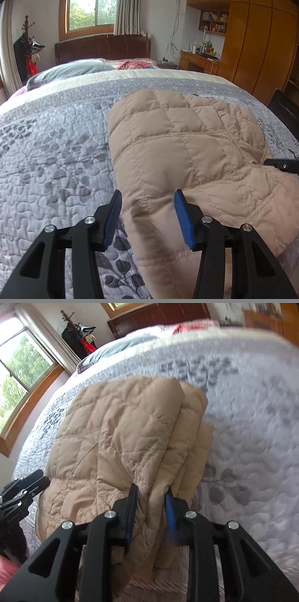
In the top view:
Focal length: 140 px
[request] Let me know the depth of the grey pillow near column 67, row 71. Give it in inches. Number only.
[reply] 29.9
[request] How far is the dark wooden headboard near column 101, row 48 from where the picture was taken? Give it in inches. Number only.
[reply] 77.2
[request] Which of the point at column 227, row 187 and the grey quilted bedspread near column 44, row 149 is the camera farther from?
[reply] grey quilted bedspread near column 44, row 149
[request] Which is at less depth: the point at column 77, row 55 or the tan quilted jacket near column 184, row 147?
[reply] tan quilted jacket near column 184, row 147
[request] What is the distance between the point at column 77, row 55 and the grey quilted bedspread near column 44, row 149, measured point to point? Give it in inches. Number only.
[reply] 102.4
